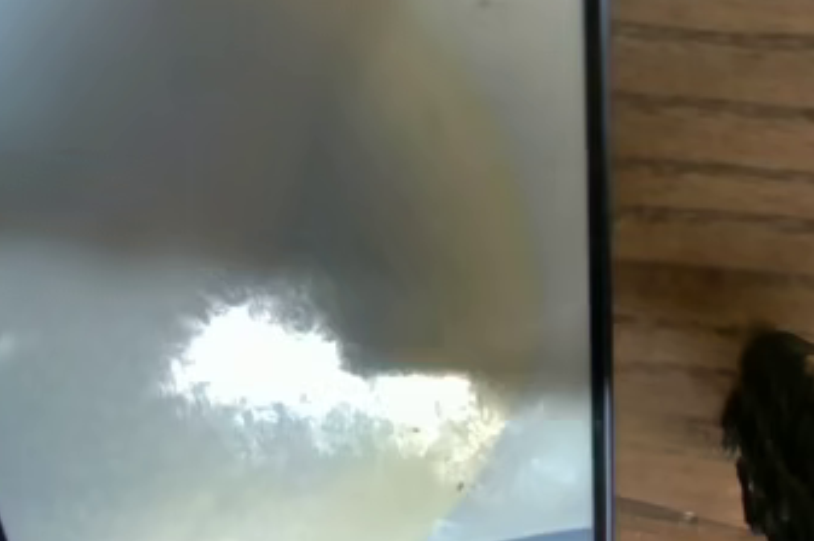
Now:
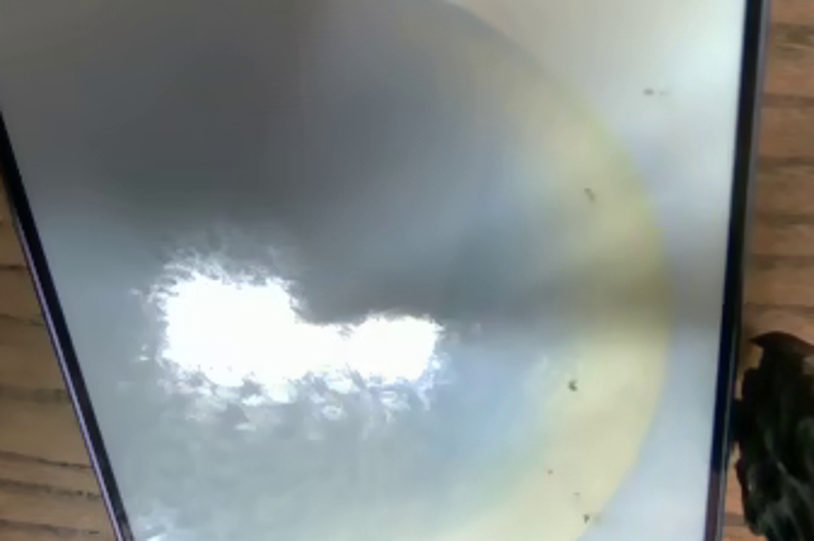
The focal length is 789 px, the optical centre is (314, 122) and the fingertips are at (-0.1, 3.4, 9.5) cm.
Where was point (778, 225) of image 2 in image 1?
[666, 174]
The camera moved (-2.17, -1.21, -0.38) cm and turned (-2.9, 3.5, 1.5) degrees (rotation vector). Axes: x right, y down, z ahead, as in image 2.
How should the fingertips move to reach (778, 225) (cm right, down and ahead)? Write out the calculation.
In image 1: (666, 174)
Lens distortion: small
Corrected for the turn = (666, 174) rotated by (2.9, -3.5, -1.5) degrees = (610, 125)
Disparity in x = 610 - 778 = -168 px
Pixels from centre = 610 - 314 = 296 px
Depth = (focal length · move right - pixels from centre · move ahead) / disparity = (789 · (-2.17) - 296 · (-0.38)) / (-168) = (-1712.13 - (-112.48)) / (-168) = -1599.65 / (-168) = 9.5 cm
Right of the camera = (x - centre x) · depth / focal length = (778 - 314) · 9.5 / 789 = 5.6 cm
Down from the camera = (y - centre y) · depth / focal length = (225 - 122) · 9.5 / 789 = 1.2 cm
Offset = (right, down, depth) - fingertips = (5.6, 1.2, 9.5) - (-0.1, 3.4, 9.5) = (5.7, -2.2, 0.0) cm
Is that point where the fingertips would close? no
